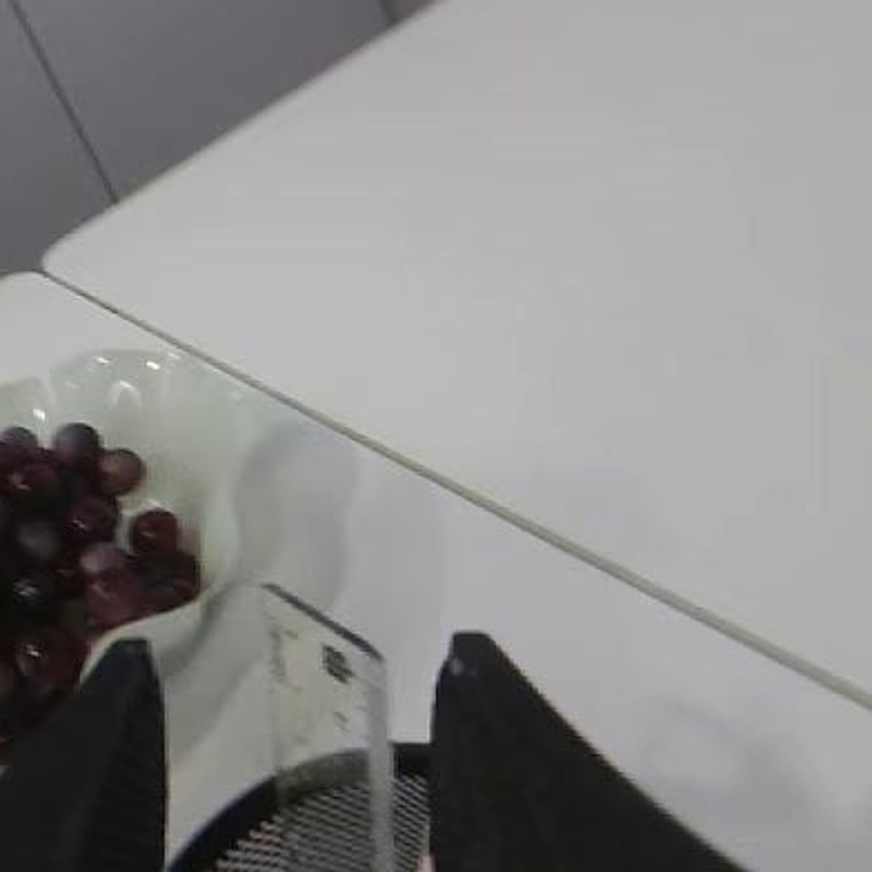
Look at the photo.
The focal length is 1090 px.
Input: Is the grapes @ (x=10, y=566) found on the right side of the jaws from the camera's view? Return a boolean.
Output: false
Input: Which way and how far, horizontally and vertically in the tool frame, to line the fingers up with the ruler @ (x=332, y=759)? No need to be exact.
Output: 1 centimetre to the right and 4 centimetres down.
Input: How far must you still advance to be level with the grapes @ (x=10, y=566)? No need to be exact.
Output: Approx. 22 centimetres.
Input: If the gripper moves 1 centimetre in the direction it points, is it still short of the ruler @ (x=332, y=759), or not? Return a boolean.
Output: true
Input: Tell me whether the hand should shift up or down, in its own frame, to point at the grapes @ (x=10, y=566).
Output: Down.
